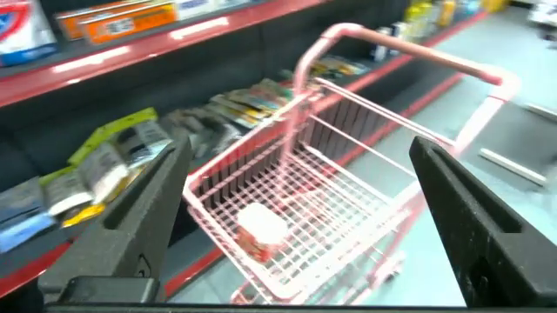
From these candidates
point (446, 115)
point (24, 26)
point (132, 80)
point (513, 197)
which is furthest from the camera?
point (446, 115)

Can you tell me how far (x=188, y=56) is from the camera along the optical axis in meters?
1.031

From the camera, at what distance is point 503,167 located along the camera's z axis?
1.676 metres

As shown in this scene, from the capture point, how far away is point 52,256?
734mm

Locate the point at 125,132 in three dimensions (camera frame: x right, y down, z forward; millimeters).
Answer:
(-479, -80, 909)

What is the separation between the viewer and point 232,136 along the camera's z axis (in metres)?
0.989

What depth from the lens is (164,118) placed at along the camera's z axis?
100.2 cm

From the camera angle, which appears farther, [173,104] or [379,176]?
[379,176]

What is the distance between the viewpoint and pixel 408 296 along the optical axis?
44.97 inches

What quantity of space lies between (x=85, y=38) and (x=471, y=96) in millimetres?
2546

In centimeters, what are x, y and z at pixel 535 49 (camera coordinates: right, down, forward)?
(244.7, -102.8, 268.0)

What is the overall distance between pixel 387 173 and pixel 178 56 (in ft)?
4.203

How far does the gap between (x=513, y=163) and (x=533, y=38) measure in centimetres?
206.4

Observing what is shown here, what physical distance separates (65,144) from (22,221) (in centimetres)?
26.4

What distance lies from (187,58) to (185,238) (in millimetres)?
713

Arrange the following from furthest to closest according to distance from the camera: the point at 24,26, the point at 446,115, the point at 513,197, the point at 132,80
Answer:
1. the point at 446,115
2. the point at 513,197
3. the point at 132,80
4. the point at 24,26

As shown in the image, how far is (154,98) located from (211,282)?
0.765 metres

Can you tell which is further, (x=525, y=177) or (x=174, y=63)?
(x=525, y=177)

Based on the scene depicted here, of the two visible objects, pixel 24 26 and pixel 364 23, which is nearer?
pixel 24 26

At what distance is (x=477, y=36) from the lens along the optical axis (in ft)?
9.323

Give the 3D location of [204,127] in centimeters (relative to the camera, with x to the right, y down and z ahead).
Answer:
(-24.7, -10.4, 98.8)

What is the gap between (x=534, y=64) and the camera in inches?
98.23

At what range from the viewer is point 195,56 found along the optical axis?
1.048 meters
